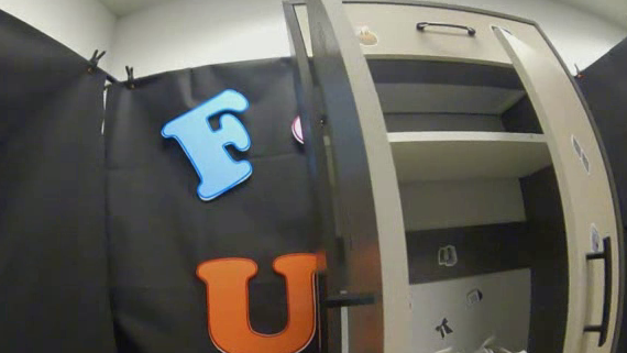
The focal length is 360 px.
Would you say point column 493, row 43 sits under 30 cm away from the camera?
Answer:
No.
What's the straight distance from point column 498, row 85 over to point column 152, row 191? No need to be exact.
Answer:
approx 86 cm
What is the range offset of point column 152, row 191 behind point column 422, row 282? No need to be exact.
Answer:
18 cm.
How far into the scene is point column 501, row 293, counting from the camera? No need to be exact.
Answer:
It's about 67 cm away.
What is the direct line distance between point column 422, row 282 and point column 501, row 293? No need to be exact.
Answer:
About 20 cm.
